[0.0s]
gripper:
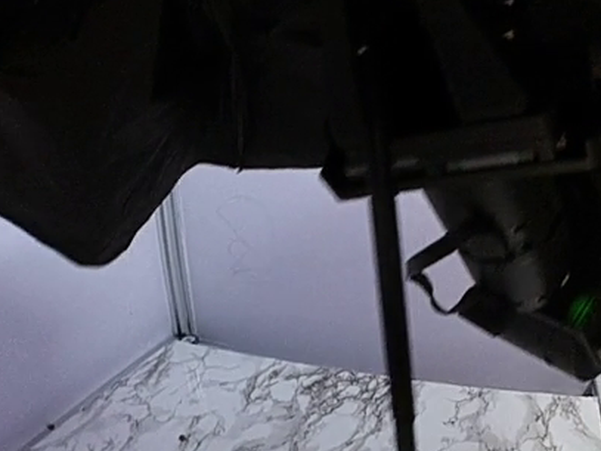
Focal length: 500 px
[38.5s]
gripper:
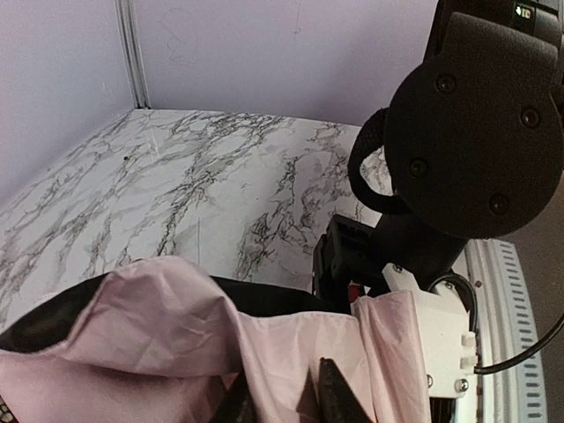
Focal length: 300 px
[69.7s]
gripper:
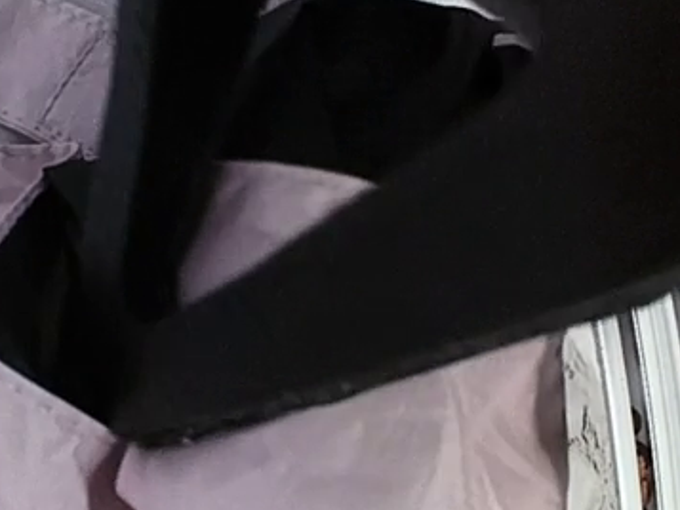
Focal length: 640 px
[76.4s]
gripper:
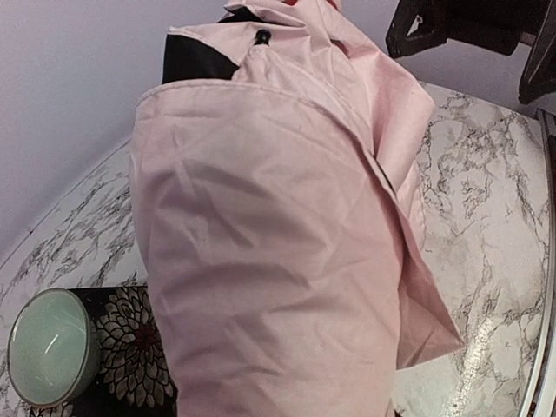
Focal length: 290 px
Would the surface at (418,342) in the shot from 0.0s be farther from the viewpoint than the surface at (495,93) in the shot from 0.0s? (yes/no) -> Yes.
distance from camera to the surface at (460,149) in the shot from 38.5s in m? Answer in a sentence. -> In camera coordinates, the surface at (460,149) in the shot from 38.5s has a depth of 0.073 m.
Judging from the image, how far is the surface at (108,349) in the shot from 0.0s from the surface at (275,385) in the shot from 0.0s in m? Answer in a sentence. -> Going straight from the surface at (108,349) in the shot from 0.0s to the surface at (275,385) in the shot from 0.0s covers 0.287 m.
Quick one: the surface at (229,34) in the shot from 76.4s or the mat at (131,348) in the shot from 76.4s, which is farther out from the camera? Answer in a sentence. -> Of the mat at (131,348) in the shot from 76.4s and the surface at (229,34) in the shot from 76.4s, the one farther from the camera is the mat at (131,348) in the shot from 76.4s.
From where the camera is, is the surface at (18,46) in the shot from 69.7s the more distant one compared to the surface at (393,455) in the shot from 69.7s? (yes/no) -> Yes.
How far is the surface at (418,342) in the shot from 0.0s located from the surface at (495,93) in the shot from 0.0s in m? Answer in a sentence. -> In the real scene, the surface at (418,342) in the shot from 0.0s and the surface at (495,93) in the shot from 0.0s are separated by 0.653 m, point to point.
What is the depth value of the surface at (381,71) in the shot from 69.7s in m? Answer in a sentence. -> The distance from the camera to the surface at (381,71) in the shot from 69.7s is 0.066 m.
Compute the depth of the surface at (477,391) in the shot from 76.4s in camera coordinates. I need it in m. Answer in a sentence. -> Relative to the camera, the surface at (477,391) in the shot from 76.4s sits at a depth of 0.056 m.
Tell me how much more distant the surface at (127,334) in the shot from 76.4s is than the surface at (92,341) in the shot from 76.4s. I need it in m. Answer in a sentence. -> The difference in camera distance, the surface at (127,334) in the shot from 76.4s minus the surface at (92,341) in the shot from 76.4s, is 0.054 m.
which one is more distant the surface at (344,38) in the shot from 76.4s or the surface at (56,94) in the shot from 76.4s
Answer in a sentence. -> In terms of distance to the camera, between the surface at (344,38) in the shot from 76.4s and the surface at (56,94) in the shot from 76.4s the larger belongs to the surface at (56,94) in the shot from 76.4s.
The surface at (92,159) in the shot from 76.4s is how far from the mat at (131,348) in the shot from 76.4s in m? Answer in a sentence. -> In the real scene, the mat at (131,348) in the shot from 76.4s and the surface at (92,159) in the shot from 76.4s are separated by 0.423 m, point to point.
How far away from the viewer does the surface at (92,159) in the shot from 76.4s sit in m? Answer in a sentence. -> The depth of the surface at (92,159) in the shot from 76.4s is 0.500 m.
